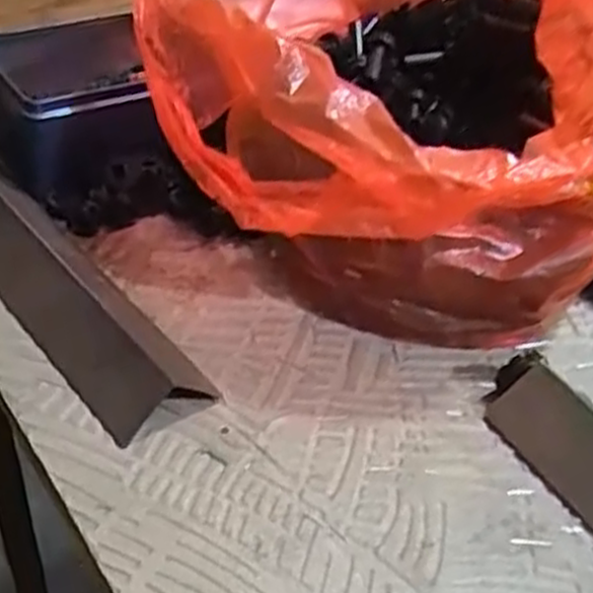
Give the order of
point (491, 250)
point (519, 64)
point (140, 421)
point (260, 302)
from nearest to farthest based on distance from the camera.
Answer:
point (140, 421), point (491, 250), point (260, 302), point (519, 64)

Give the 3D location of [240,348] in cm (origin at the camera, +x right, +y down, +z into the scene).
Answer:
(-2.7, 2.4, 37.9)

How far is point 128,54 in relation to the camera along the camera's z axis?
1.677 feet

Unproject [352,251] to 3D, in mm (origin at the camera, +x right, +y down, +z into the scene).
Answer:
(25, -20, 369)

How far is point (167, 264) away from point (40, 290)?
0.07 metres

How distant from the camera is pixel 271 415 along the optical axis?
35.3 centimetres

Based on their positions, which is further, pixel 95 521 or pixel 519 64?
pixel 519 64

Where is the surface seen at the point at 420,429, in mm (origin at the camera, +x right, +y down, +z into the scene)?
(54, 58, 357)

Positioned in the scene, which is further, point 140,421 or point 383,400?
point 383,400

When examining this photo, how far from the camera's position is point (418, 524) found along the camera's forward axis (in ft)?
1.05

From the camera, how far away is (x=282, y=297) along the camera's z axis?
412 millimetres

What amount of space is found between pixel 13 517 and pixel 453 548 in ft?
2.70

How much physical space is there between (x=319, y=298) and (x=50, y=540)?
0.96 meters

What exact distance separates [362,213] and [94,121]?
181 mm

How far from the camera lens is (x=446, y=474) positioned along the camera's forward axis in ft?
1.11

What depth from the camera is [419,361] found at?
15.33 inches

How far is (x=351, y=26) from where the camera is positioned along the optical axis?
52.2 cm

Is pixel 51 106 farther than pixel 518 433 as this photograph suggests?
Yes

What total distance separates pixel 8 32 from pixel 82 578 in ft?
3.06

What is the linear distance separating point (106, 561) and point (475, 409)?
0.580 ft

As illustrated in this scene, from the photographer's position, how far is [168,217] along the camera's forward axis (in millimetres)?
451

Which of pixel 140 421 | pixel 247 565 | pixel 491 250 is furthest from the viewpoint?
pixel 491 250

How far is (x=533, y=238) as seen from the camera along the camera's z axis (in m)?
0.37
